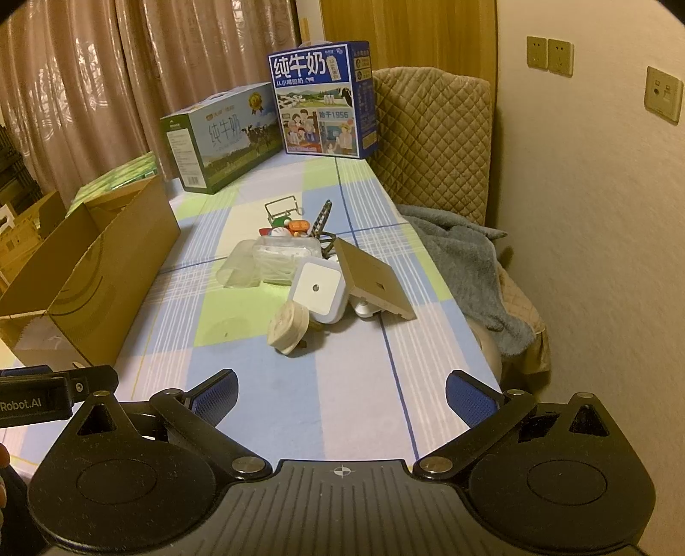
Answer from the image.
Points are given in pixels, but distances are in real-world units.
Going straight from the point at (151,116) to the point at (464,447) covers 176.2cm.
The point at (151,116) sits 119.7cm from the camera.
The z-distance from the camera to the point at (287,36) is 113.9cm.
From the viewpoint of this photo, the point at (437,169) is 82.7cm away.
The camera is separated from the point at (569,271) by 67.8cm.
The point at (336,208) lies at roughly 54.0cm from the camera.
